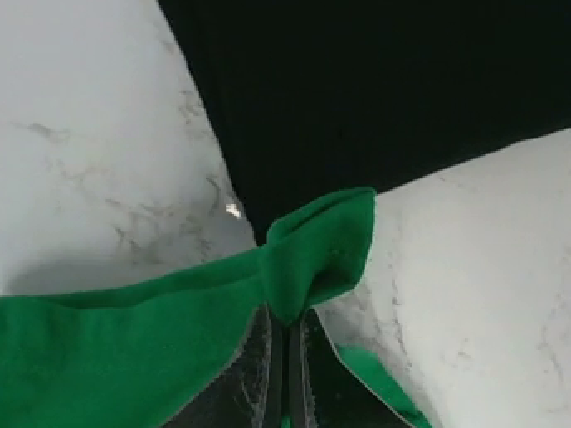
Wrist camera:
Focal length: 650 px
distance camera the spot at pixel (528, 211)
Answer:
0.258m.
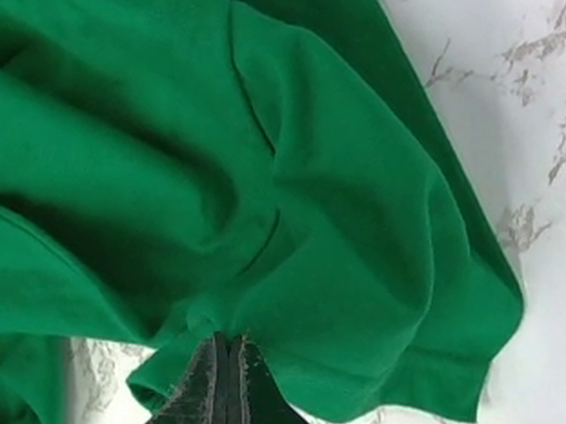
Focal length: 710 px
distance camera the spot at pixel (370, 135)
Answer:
0.209m.
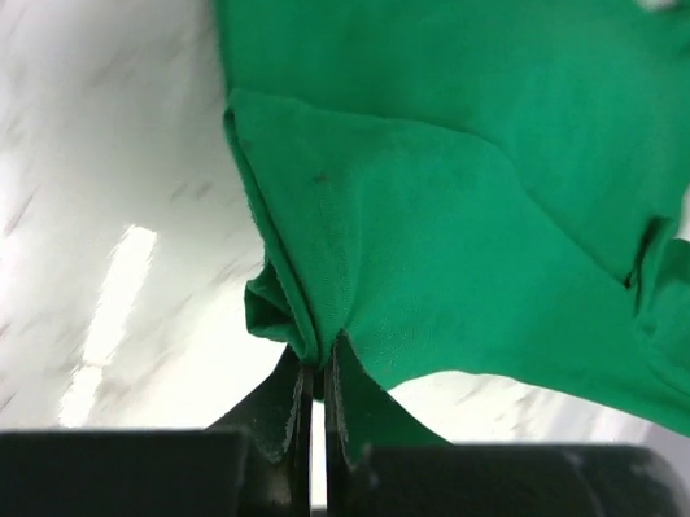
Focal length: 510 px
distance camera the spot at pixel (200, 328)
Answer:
0.271m.
